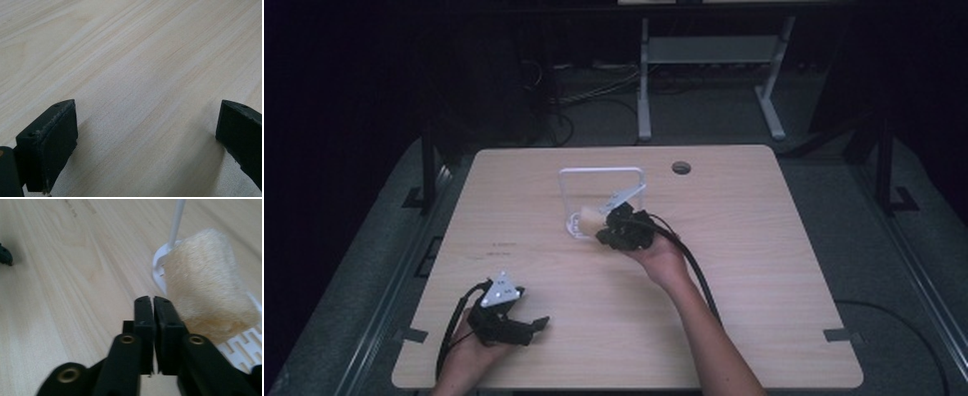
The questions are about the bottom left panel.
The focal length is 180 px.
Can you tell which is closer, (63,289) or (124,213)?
(63,289)

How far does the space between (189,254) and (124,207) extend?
0.16 metres

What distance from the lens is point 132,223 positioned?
0.792ft

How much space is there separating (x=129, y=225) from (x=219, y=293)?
163 millimetres

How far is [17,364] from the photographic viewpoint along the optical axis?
0.16 metres

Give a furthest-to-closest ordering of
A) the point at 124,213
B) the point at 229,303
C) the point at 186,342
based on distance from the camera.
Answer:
the point at 124,213 → the point at 229,303 → the point at 186,342

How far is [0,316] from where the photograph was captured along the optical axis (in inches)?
7.26

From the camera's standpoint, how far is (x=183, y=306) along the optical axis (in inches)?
5.07

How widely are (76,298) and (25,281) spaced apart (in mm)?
67

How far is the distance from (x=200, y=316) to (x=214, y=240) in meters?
0.06

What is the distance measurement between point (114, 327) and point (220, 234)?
4.88 inches

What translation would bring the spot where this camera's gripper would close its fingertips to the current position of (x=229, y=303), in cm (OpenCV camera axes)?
(5.6, -0.2, 0.6)

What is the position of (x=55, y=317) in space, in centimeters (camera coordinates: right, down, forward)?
(-7.7, 2.0, 18.1)

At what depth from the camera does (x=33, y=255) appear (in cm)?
22.1

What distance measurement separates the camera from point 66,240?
0.757 feet

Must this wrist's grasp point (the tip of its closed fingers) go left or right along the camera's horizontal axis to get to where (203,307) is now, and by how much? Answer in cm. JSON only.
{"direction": "right", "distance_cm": 4.0}

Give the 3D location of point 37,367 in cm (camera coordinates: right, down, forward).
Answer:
(-8.4, 6.3, 15.9)

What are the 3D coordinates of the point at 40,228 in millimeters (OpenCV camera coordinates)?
(-124, -95, 244)

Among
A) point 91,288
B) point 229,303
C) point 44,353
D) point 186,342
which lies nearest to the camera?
point 186,342

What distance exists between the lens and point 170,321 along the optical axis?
75 mm

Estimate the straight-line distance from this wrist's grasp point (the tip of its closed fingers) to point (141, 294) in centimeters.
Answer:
7.8

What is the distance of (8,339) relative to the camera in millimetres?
172

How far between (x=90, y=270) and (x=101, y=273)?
1.4cm

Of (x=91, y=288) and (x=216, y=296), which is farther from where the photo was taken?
(x=91, y=288)

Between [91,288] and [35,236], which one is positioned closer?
[91,288]

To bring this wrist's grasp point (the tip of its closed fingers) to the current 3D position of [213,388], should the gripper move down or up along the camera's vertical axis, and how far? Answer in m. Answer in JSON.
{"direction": "down", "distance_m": 0.018}

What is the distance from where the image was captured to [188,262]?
138 mm
